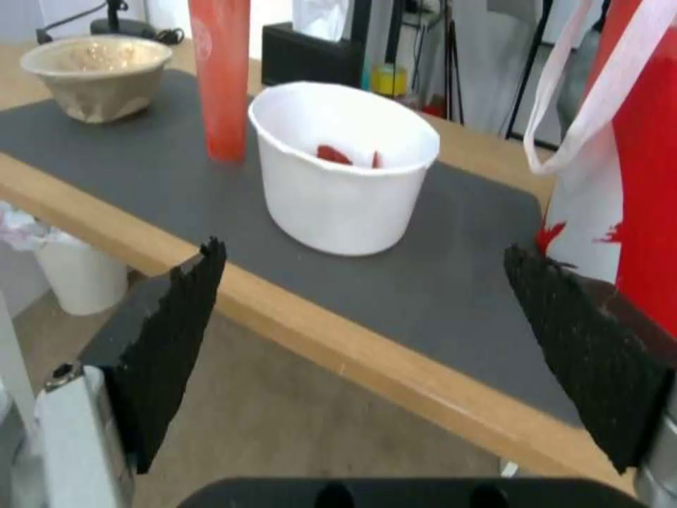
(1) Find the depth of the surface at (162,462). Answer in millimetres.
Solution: 995 millimetres.
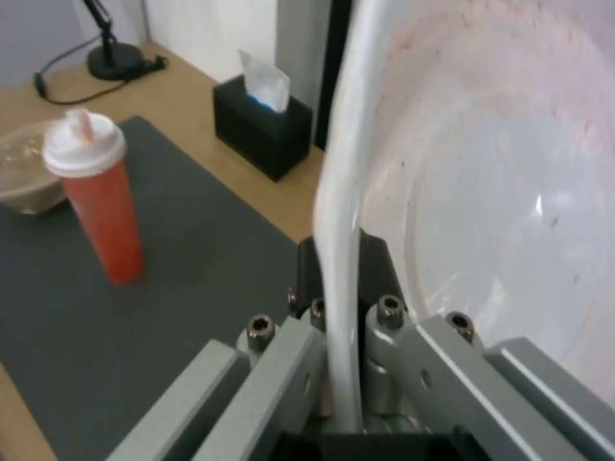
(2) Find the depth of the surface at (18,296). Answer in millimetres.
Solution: 462 millimetres.
